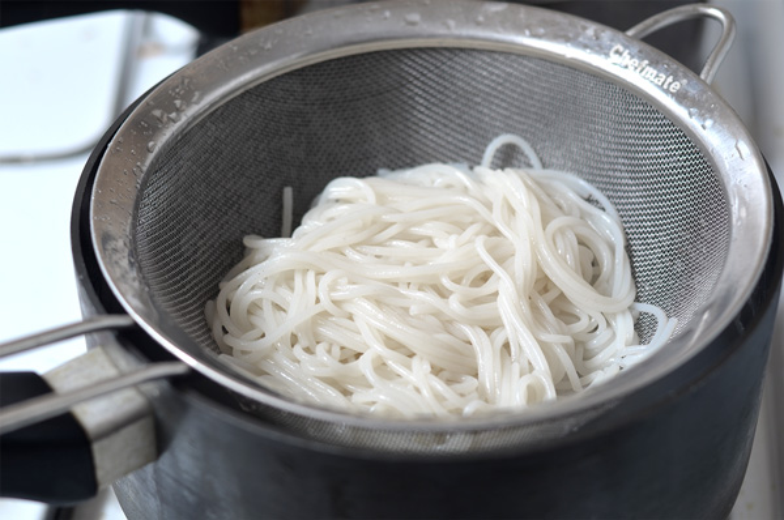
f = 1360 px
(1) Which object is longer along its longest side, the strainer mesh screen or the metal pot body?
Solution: The strainer mesh screen
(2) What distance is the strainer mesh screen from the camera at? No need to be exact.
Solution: Around 0.50 meters
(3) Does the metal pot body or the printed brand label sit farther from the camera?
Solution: The printed brand label
